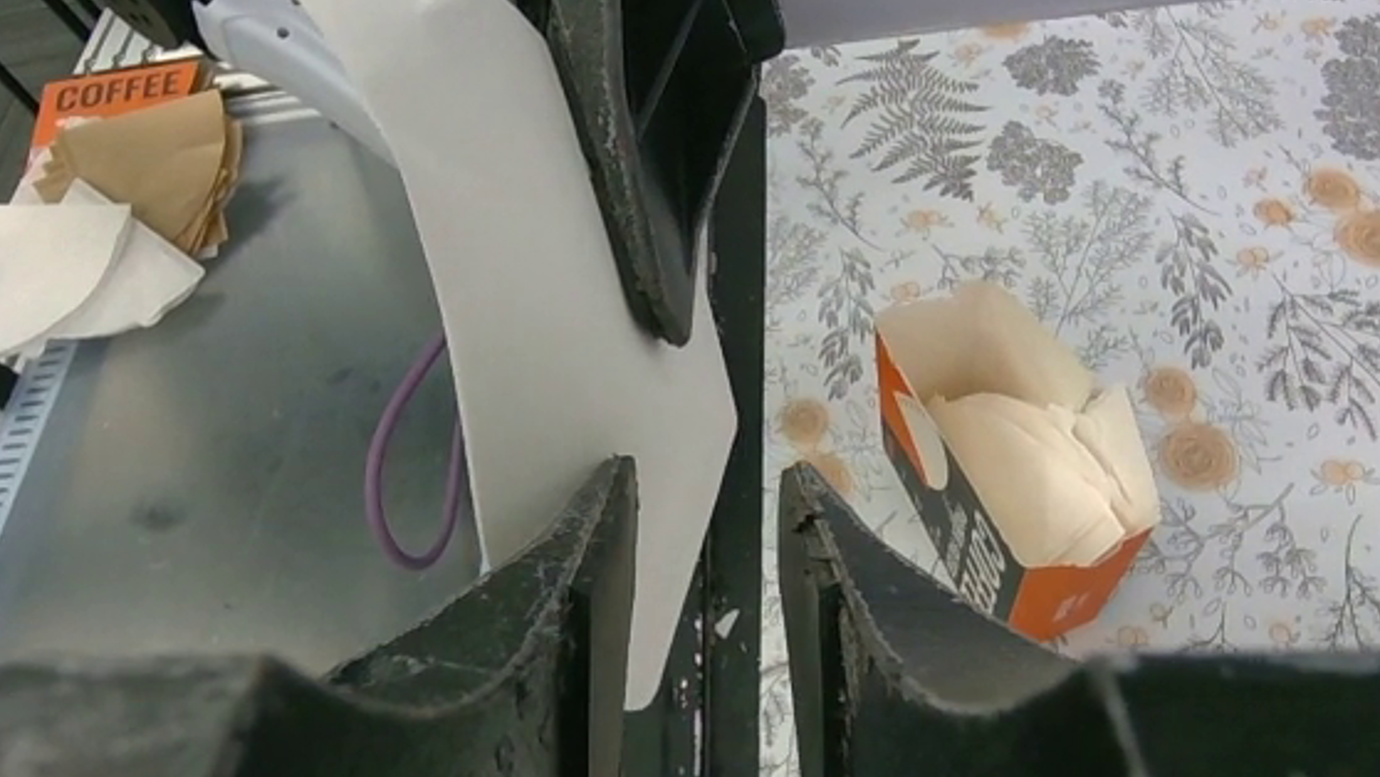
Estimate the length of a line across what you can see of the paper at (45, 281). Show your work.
Real size ~ 9.4 cm
Endpoints: (45, 206), (45, 335)
Size in pixels = 335 - 206 = 129 px
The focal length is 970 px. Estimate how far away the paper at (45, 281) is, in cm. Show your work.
Distance = focal length * real size / size in pixels = 970 * 9.4 / 129 = 70.7 cm
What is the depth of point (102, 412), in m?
0.659
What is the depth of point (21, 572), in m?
0.603
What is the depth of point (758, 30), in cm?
20.5
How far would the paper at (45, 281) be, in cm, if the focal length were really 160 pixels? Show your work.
Distance = focal length * real size / size in pixels = 160 * 9.4 / 129 = 11.7 cm
